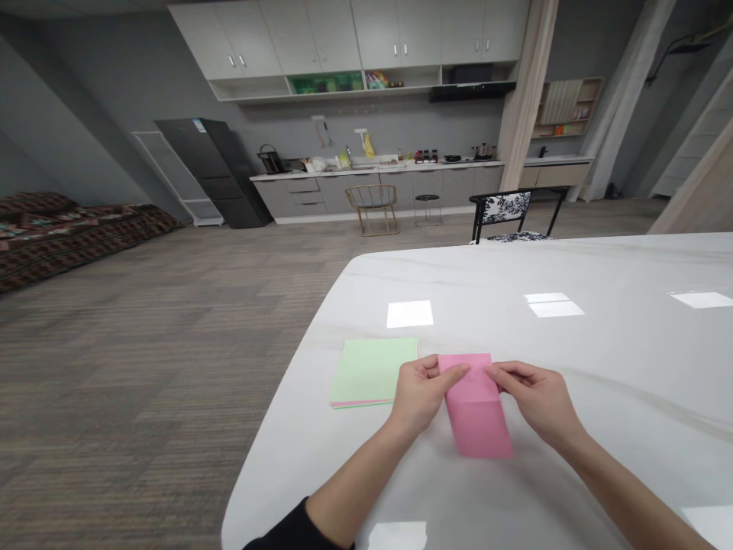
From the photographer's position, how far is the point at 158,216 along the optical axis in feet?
15.012

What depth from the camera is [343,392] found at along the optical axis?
0.410m

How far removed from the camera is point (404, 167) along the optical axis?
132.62 inches

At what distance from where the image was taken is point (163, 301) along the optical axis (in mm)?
2404

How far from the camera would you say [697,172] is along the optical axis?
1.465 meters

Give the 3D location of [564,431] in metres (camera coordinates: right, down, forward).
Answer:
(0.203, 0.216, 0.211)

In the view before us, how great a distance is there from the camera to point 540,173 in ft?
10.279

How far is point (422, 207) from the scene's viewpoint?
324.6cm

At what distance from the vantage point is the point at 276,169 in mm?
3878

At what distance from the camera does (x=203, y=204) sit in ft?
14.041

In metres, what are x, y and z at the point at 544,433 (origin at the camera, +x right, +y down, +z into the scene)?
(0.187, 0.223, 0.220)

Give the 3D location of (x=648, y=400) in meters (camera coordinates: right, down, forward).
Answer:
(0.415, 0.249, 0.280)
